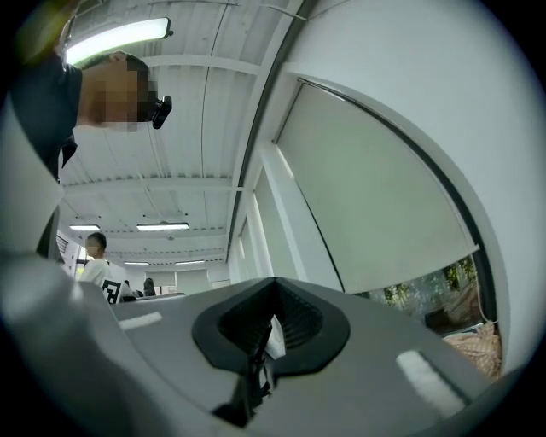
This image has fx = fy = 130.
[request] Could you check which is nearer to the camera, the spot at <212, 219> or the spot at <191, 113>? Answer in JSON.
[reply] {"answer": "spot at <191, 113>"}
[request] Not the pixel distance, the real one: how far is the spot at <346, 170> from the spot at <331, 217>? (in centimetres) Answer in JSON.
[reply] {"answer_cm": 29.8}
[request] Okay, how far behind the spot at <346, 170> does the spot at <331, 217> sit? (in centimetres) Answer in JSON.
[reply] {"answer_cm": 11.7}
[request] Which is at a greater distance from the camera, the spot at <287, 99> or the spot at <205, 118>? Answer in JSON.
[reply] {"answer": "spot at <205, 118>"}
